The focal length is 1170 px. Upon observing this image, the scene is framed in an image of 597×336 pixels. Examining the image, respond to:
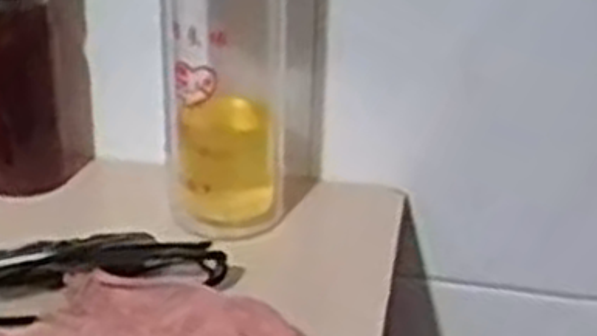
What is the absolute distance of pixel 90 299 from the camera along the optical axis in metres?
0.564

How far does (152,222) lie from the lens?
27.38 inches

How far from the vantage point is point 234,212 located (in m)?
0.646

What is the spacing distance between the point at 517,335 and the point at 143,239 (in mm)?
270

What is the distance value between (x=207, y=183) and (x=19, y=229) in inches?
4.84

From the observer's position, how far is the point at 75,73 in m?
0.669

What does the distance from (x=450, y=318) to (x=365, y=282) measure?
0.162 metres

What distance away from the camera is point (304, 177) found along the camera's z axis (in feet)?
2.316

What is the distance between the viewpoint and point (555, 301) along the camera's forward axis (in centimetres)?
72.5

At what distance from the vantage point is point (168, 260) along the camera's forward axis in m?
0.590

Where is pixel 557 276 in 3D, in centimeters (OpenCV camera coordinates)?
(15.7, 6.6, 72.7)

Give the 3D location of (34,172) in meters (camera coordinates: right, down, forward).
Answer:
(-0.161, 0.003, 0.705)

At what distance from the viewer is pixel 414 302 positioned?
0.734 meters

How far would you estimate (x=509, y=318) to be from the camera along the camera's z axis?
2.422 ft

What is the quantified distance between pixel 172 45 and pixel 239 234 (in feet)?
0.363

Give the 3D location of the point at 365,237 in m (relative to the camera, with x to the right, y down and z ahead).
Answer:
(0.036, 0.038, 0.637)
